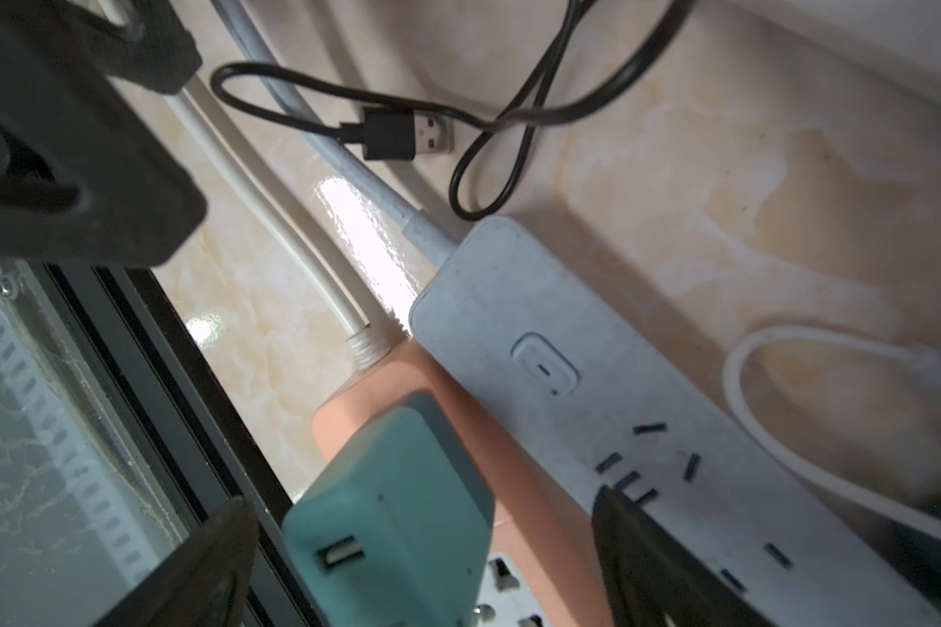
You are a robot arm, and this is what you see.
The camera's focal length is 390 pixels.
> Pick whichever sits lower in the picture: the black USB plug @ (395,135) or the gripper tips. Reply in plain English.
In the picture, the gripper tips appear lower than the black USB plug @ (395,135).
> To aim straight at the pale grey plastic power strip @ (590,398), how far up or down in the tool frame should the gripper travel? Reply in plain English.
On the wrist cam picture, the pale grey plastic power strip @ (590,398) is away from where the fingers aim, vertically, by 1.8 centimeters up.
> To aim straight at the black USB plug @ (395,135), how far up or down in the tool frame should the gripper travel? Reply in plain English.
On the wrist cam picture, the black USB plug @ (395,135) is away from where the fingers aim, vertically, by 7.7 centimeters up.
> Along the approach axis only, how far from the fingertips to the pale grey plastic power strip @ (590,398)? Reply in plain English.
Measured along the approach axis, the fingertips are short of the pale grey plastic power strip @ (590,398) by 2.1 centimeters.
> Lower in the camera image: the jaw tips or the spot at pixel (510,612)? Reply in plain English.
The spot at pixel (510,612) is lower in the camera image.
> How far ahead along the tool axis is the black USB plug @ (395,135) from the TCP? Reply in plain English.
The approach-axis offset between the TCP and the black USB plug @ (395,135) is 6.5 centimeters.
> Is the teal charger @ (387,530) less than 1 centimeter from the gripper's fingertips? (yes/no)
No.
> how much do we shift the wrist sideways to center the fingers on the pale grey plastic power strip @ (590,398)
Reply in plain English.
With respect to the gripper tips, the lateral displacement of the pale grey plastic power strip @ (590,398) is 4.5 centimeters right.
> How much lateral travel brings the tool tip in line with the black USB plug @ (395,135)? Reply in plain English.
The lateral offset of the black USB plug @ (395,135) from the gripper fingertips is 1.0 centimeters left.
